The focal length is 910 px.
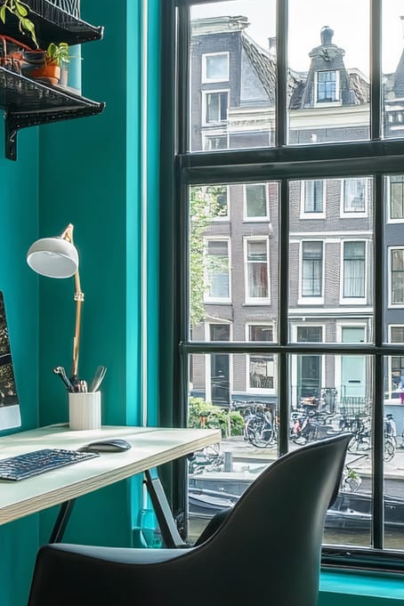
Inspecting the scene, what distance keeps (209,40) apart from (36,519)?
5.48 feet

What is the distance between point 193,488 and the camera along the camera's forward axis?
301 centimetres

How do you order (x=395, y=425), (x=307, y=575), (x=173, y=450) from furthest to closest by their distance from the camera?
(x=395, y=425) > (x=173, y=450) > (x=307, y=575)

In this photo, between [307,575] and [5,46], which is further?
[5,46]

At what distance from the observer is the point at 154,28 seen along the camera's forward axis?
10.1 feet

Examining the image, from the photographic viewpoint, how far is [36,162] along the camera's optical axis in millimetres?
2988

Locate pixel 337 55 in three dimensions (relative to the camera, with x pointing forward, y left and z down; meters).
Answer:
(2.85, -0.42, -0.77)

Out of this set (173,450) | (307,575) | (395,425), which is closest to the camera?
(307,575)

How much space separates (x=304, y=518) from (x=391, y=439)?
3.47 feet

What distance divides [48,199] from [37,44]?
0.54 m

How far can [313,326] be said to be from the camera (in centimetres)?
284

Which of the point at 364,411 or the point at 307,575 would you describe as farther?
the point at 364,411

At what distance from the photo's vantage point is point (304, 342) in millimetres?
2854

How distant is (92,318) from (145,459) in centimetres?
84

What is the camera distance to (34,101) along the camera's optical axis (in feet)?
8.69

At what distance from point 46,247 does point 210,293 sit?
645 mm

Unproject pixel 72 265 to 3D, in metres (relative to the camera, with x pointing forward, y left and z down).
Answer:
(2.61, 0.37, -0.11)

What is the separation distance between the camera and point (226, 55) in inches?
119

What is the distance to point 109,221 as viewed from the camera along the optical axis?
2.90 metres

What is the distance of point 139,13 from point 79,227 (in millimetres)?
720

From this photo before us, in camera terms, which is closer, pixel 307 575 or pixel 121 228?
pixel 307 575

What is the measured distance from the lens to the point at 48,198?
299cm

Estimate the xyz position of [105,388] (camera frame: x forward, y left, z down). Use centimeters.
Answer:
(289, 31, 27)
